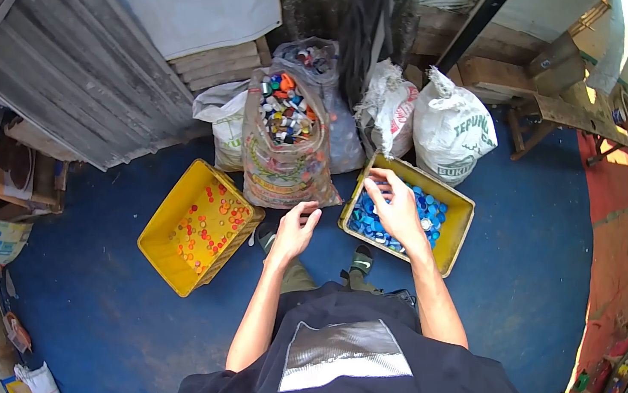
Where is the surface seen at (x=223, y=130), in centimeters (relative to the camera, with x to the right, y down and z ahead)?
(-42.4, -31.9, 116.9)

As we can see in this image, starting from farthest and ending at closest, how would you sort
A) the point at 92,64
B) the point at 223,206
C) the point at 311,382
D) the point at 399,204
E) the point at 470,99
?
the point at 223,206
the point at 470,99
the point at 92,64
the point at 399,204
the point at 311,382

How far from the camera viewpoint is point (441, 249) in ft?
4.301

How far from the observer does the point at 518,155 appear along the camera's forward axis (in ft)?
4.820

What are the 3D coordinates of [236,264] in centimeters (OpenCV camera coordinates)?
(-46.9, 40.5, 150.1)

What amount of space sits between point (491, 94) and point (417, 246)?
1731 mm

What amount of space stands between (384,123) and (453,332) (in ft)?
2.807

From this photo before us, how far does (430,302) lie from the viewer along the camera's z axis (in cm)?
39.1

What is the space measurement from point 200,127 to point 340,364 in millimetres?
1543

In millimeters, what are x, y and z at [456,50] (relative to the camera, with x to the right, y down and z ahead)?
(704, -732, 1014)

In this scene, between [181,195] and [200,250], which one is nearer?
[181,195]

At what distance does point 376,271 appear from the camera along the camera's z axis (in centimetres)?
141.1

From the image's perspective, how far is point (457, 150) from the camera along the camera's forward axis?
1000mm

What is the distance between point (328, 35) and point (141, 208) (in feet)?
5.373

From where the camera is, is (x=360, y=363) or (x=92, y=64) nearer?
(x=360, y=363)

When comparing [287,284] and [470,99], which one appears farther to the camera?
[470,99]

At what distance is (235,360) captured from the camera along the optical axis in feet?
1.277

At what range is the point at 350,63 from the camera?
0.791m

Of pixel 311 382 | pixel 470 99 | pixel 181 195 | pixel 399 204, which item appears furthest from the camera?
pixel 181 195

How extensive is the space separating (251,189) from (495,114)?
184.8 cm

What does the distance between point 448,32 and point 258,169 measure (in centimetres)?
135.3

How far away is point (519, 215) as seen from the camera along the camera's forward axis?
1.482m

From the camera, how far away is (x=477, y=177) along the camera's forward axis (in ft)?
4.833
